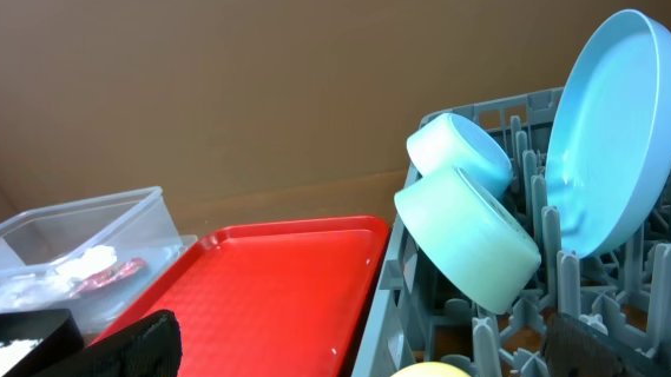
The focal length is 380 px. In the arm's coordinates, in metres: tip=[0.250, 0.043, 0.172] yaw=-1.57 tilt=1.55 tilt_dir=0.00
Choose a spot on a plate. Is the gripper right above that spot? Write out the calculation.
Plate: pixel (612, 132)
Spot straight below the gripper: below the image
Offset right in the image: about 0.190 m
Offset up in the image: about 0.227 m
Image right, in the arm's axes = (cos(yaw), sin(yaw)) = (cos(-1.57), sin(-1.57)) = (0.001, -1.000)
Image up, in the arm's axes = (-sin(yaw), cos(yaw)) = (1.000, 0.001)
Move = offset right * image right + offset up * image up = 0.190 * (0.001, -1.000) + 0.227 * (1.000, 0.001) = (0.227, -0.190) m
New position = tip + move = (0.250, 0.043) + (0.227, -0.190) = (0.477, -0.147) m
Length of the move = sqrt(0.227^2 + (-0.190)^2) = 0.296 m
Lined up (within 0.02 m)? 0.296 >= 0.02, so no
